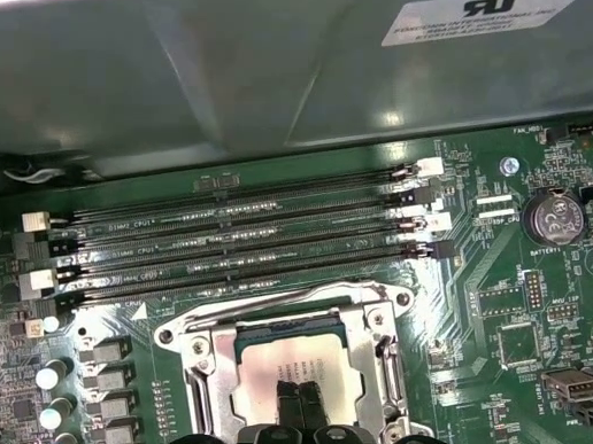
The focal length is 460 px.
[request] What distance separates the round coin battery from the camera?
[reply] Around 0.179 m
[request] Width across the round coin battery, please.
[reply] Around 0.024 m
